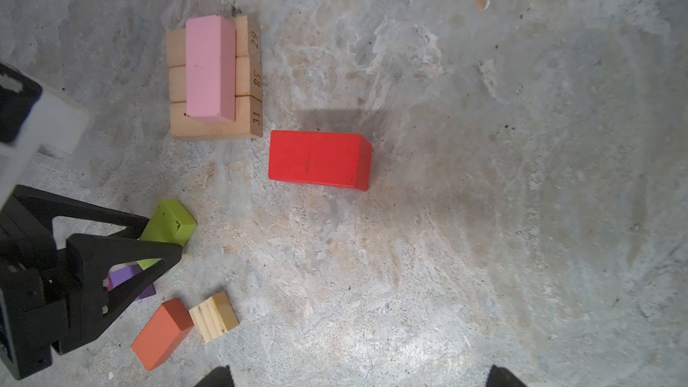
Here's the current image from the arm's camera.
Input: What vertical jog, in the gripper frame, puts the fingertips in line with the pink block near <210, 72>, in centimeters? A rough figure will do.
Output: up: 10cm
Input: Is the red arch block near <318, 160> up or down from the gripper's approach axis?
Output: up
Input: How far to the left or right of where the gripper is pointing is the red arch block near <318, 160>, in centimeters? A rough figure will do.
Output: left: 2cm
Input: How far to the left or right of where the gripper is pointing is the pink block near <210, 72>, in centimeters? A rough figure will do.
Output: left: 10cm
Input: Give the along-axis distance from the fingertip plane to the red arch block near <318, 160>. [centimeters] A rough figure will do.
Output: 10cm
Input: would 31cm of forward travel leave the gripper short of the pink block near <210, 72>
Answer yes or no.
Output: no
